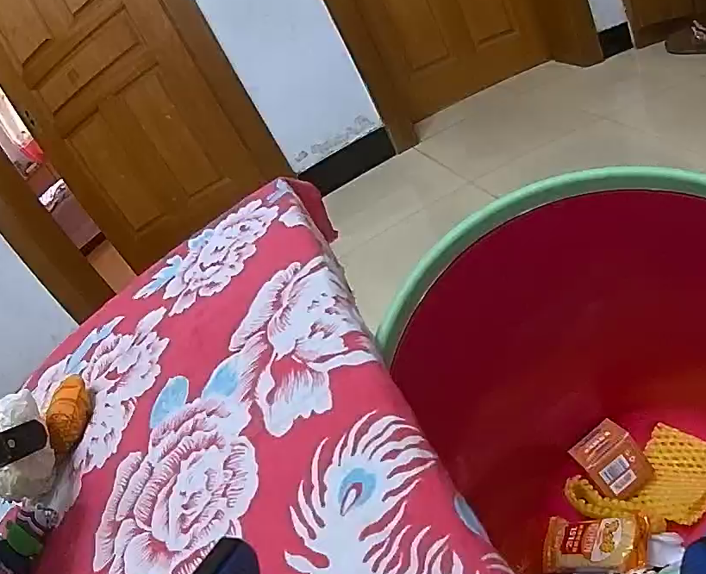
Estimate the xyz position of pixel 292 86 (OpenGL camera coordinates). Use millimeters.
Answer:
(-228, 686, -1719)

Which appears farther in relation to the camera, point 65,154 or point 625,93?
point 65,154

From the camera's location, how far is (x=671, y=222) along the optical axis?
25.9 cm

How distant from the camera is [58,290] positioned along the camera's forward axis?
177.2 cm

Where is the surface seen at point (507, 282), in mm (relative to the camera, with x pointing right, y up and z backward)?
(92, 4, -311)

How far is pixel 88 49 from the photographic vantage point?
5.622 feet

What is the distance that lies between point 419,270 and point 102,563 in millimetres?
230

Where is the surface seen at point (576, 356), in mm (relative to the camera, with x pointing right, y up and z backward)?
(156, -46, -345)

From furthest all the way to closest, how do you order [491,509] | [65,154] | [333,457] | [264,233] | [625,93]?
1. [65,154]
2. [625,93]
3. [264,233]
4. [491,509]
5. [333,457]

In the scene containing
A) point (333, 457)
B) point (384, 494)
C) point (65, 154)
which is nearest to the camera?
point (384, 494)

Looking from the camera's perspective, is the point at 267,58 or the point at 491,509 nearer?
the point at 491,509

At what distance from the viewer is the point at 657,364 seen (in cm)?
33.6

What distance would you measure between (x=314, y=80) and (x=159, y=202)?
0.829m

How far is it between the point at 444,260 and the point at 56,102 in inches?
84.36

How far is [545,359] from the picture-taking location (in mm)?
344

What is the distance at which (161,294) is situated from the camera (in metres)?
0.421

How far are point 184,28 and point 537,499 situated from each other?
1705 mm

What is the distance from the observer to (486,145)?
167.5 centimetres

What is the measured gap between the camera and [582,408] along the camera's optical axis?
373 millimetres

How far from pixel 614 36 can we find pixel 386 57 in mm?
962

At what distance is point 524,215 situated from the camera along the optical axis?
0.973 ft

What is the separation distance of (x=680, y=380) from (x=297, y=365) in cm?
28.4

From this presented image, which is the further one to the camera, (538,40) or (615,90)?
(538,40)
